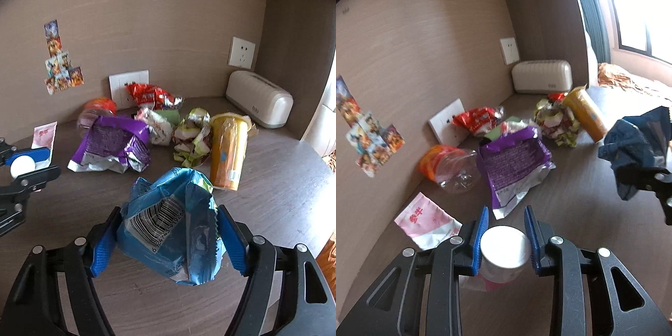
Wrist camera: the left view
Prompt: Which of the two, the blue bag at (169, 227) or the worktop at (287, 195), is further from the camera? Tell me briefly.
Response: The more distant is the worktop.

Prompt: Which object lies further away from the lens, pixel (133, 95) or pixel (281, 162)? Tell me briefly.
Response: I'd go with pixel (133, 95).

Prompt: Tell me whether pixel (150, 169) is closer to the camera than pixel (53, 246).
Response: No

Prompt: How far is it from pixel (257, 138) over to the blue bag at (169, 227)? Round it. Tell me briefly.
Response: Somewhere around 0.28 meters.

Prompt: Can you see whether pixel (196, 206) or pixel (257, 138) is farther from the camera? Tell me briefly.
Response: Pixel (257, 138) is farther.

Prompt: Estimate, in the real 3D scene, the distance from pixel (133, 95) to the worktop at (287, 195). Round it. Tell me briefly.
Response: ~0.32 meters

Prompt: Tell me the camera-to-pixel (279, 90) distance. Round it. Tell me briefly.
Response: The camera is 0.26 meters from pixel (279, 90).

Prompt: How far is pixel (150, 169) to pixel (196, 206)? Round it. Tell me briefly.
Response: They're about 0.13 meters apart.

